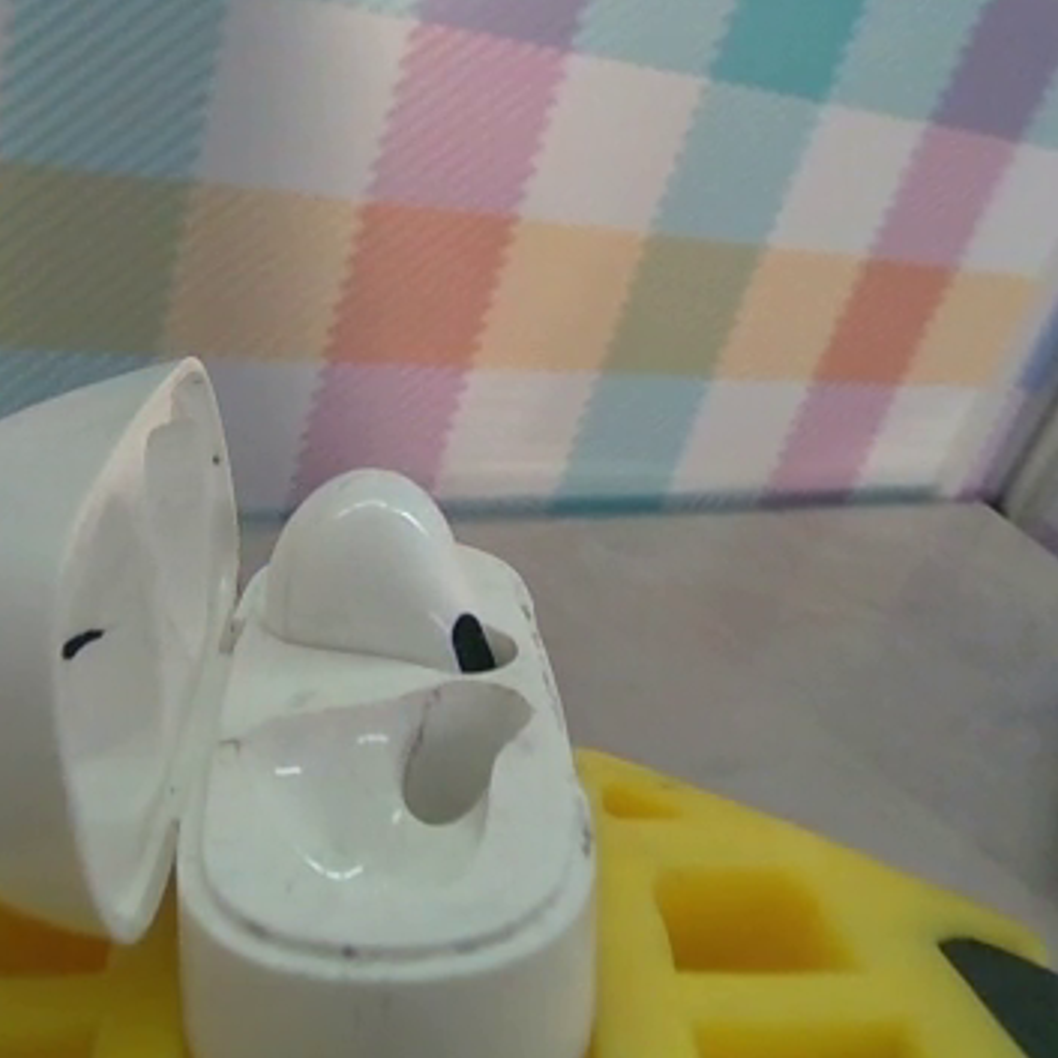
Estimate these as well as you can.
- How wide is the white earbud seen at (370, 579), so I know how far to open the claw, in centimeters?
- 1.3 centimeters
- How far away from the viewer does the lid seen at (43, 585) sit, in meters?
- 0.053 meters
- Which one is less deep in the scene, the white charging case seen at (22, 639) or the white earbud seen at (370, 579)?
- The white charging case
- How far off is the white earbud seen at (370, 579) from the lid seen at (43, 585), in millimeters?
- 26 millimeters
